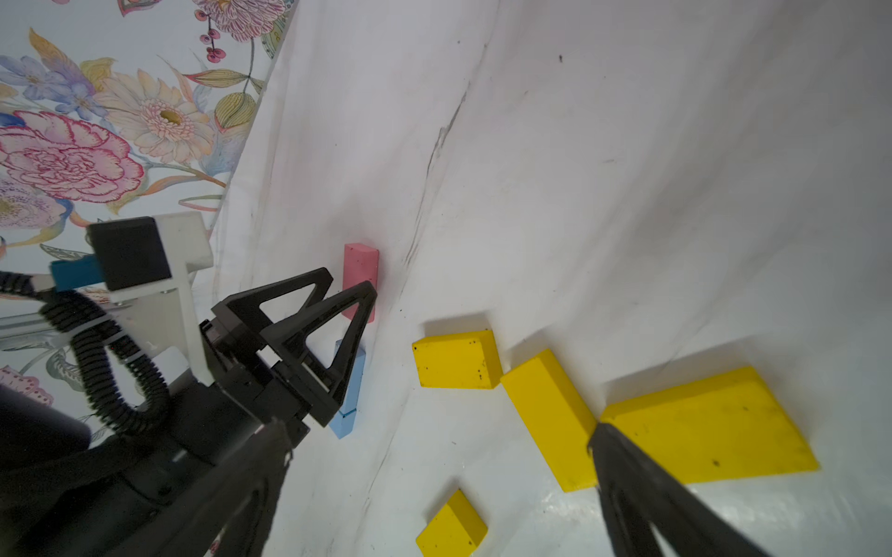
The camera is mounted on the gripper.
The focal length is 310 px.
Operator: Working up from the photo's lower edge, would the pink block @ (360, 256) be met later than the small yellow block @ (456, 360)?
Robot: Yes.
Operator: If you crop this photo a little at a time from the bottom edge, which of the pink block @ (360, 256) or the small yellow block @ (456, 360) gets cut off first?
Robot: The small yellow block.
